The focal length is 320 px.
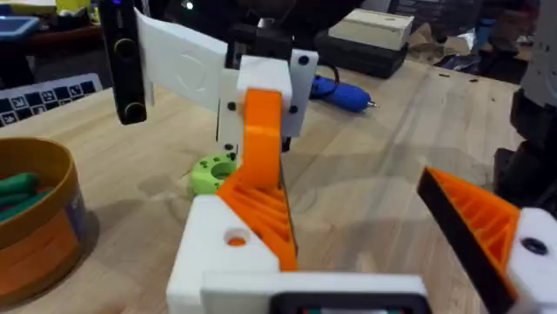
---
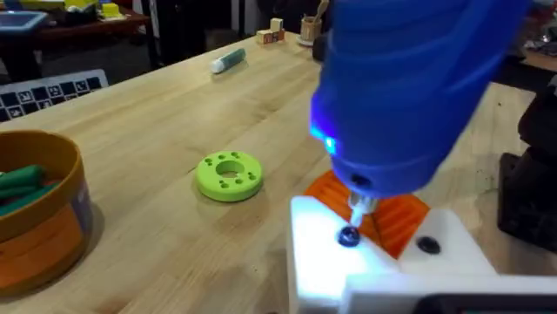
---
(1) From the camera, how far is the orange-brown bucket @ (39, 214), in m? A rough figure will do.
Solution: 0.25
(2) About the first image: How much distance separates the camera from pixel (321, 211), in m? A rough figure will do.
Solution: 0.40
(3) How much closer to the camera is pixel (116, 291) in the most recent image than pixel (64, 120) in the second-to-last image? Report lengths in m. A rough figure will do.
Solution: 0.24
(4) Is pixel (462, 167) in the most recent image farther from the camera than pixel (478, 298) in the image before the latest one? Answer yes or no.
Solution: Yes
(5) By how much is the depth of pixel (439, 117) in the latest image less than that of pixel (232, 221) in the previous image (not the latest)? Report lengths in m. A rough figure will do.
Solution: 0.05
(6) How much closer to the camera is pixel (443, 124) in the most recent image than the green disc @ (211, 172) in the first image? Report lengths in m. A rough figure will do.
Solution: 0.32
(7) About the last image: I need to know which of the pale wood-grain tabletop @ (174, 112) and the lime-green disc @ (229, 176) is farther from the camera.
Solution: pale wood-grain tabletop
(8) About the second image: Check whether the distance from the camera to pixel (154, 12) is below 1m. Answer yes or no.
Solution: No
